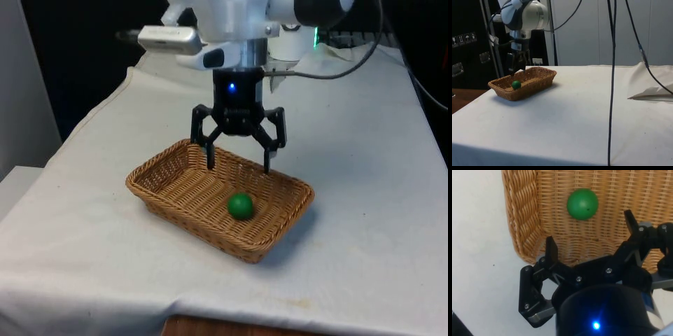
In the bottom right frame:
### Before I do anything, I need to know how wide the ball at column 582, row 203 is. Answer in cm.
4.3

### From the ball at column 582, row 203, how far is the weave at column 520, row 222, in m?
0.094

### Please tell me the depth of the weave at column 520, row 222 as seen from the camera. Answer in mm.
305

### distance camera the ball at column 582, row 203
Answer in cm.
27.6

